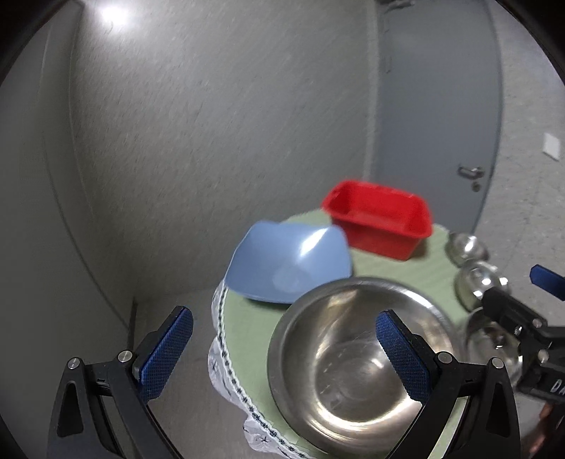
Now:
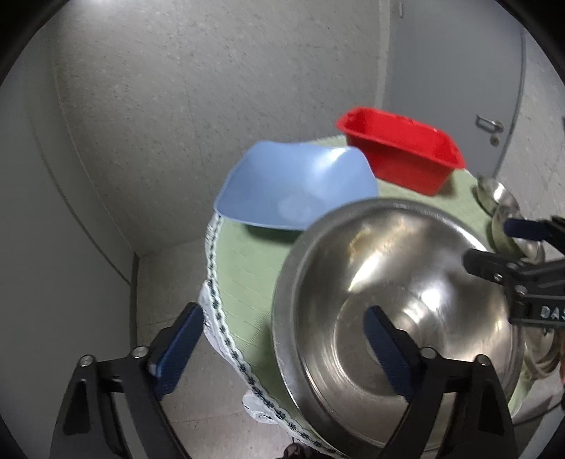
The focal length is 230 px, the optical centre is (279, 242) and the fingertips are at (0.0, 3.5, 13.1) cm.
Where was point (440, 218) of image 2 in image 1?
[400, 289]
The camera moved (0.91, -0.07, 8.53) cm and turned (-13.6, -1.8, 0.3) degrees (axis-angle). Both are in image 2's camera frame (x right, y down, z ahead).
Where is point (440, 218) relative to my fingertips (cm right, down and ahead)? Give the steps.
Same point in image 1: (400, 289)
Lens distortion: too large to triangulate
Estimated depth ≈ 21.0 cm
Right of the camera ≈ 18.3 cm
Down from the camera ≈ -2.8 cm
Offset = (right, down, depth) - fingertips = (18.3, -2.8, 21.0) - (0.0, 3.5, 13.1) = (18.3, -6.3, 7.9) cm
Would the fingertips close on that exact spot? no
